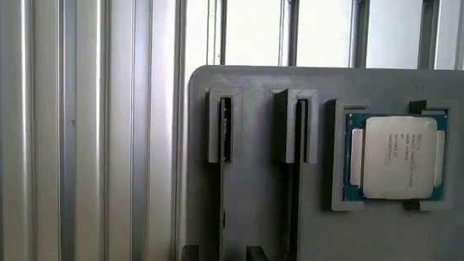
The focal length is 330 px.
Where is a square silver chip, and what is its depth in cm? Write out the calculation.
Location: (400, 143)
Edge pixels: (397, 198), (401, 116)
Apparent size = √((401 - 397)² + (198 - 116)²) = 82 px
Real size ≈ 4.2 cm
Depth = focal length × real size / apparent size = 330 × 4.2 / 82 = 16.9 cm
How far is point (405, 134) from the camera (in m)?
0.163
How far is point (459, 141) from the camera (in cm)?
17.8
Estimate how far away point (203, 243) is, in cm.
18.1
